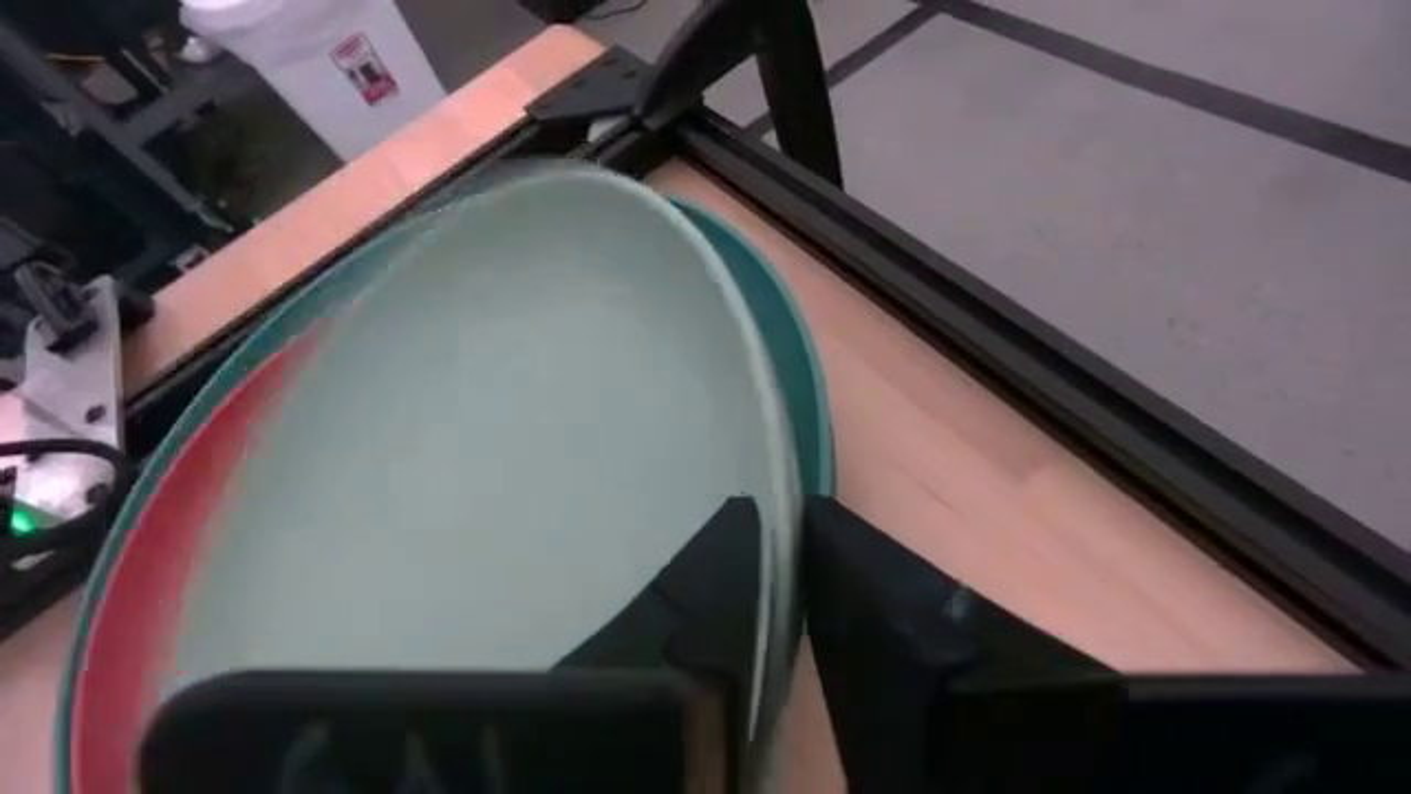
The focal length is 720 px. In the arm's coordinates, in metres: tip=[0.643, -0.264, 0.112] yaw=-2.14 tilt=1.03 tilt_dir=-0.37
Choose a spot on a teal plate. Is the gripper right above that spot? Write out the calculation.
Teal plate: at (799, 378)
Going straight down, the gripper lands at: (875, 694)
Gap right in the picture ≈ -0.003 m
Gap up in the picture ≈ 0.069 m
Picture right, in the arm's axes = (cos(yaw), sin(yaw)) = (cos(-2.14), sin(-2.14)) = (-0.539, -0.842)
Picture up, in the arm's axes = (-sin(yaw), cos(yaw)) = (0.842, -0.539)
Move = gap right · picture right + gap up · picture up = -0.003 · (-0.539, -0.842) + 0.069 · (0.842, -0.539) = (0.060, -0.035) m
Goal = tip + move = (0.643, -0.264) + (0.060, -0.035) = (0.703, -0.299) m
Distance to move = √(0.060² + (-0.035)²) = 0.069 m
Lined up (within 0.02 m)? 0.069 ≥ 0.02, so no
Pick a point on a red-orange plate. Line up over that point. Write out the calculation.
Red-orange plate: at (197, 512)
Going straight down, the gripper lands at: (875, 694)
Gap right in the picture ≈ -0.220 m
Gap up in the picture ≈ 0.068 m
Picture right, in the arm's axes = (cos(yaw), sin(yaw)) = (cos(-2.14), sin(-2.14)) = (-0.539, -0.842)
Picture up, in the arm's axes = (-sin(yaw), cos(yaw)) = (0.842, -0.539)
Move = gap right · picture right + gap up · picture up = -0.220 · (-0.539, -0.842) + 0.068 · (0.842, -0.539) = (0.176, 0.149) m
Goal = tip + move = (0.643, -0.264) + (0.176, 0.149) = (0.819, -0.115) m
Distance to move = √(0.176² + 0.149²) = 0.231 m
Already lined up (within 0.02 m)? 0.231 ≥ 0.02, so no
